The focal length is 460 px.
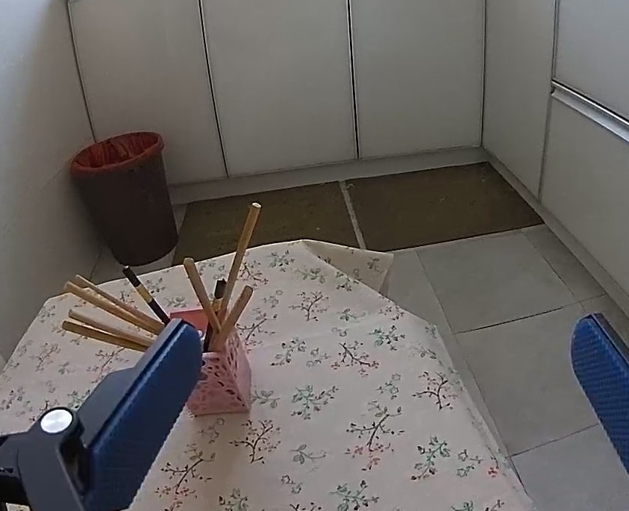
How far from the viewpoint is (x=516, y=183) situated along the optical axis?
1.256 m

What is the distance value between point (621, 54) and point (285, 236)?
91.3 cm

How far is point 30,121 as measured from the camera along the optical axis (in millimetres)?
904

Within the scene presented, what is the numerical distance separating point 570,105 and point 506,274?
41.0 centimetres

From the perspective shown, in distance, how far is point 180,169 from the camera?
135.2 centimetres

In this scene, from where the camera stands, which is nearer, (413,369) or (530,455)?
(413,369)

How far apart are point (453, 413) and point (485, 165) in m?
1.160

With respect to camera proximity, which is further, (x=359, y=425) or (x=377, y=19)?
(x=377, y=19)

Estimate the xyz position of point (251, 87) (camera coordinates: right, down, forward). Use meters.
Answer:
(-0.187, -0.460, 1.218)

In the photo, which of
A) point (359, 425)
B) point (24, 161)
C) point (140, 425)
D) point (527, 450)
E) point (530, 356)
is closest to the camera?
point (140, 425)

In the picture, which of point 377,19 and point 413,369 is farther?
point 377,19

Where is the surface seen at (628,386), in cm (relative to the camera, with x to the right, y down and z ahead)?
(6.5, 3.0, 7.9)

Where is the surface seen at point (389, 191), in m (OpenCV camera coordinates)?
(0.225, -0.194, 1.372)

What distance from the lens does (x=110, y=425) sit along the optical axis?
80mm

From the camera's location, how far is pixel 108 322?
62.6cm

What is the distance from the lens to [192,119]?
1.262 m

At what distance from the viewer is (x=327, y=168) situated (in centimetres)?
140.4

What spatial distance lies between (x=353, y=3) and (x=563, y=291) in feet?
2.982

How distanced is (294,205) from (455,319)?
0.637 m

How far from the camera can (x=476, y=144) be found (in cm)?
137.5

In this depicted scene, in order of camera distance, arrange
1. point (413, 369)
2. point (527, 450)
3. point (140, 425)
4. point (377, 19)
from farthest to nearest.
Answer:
1. point (377, 19)
2. point (527, 450)
3. point (413, 369)
4. point (140, 425)

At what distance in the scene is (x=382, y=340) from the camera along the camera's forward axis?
550 mm
